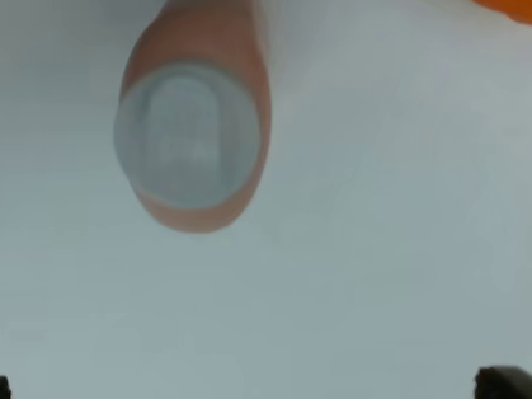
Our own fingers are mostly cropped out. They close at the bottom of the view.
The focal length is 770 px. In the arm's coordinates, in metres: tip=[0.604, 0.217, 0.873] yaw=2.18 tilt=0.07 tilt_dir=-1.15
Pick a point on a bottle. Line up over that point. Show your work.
Bottle: at (192, 182)
Where the gripper would land: (254, 137)
Gap right in the picture ≈ -0.014 m
Gap up in the picture ≈ 0.012 m, ignoring height (the point only appears below the landing spot because of the viewpoint)
Picture right, in the arm's axes = (cos(yaw), sin(yaw)) = (cos(2.18), sin(2.18)) = (-0.572, 0.820)
Picture up, in the arm's axes = (-sin(yaw), cos(yaw)) = (-0.820, -0.572)
Move = gap right × picture right + gap up × picture up = -0.014 × (-0.572, 0.820) + 0.012 × (-0.820, -0.572) = (-0.002, -0.018) m
Target = tip + move = (0.604, 0.217) + (-0.002, -0.018) = (0.602, 0.199) m
Length of the move = √((-0.002)² + (-0.018)²) = 0.018 m
Lined up to begin with (within 0.02 m)? 0.018 < 0.02, so yes
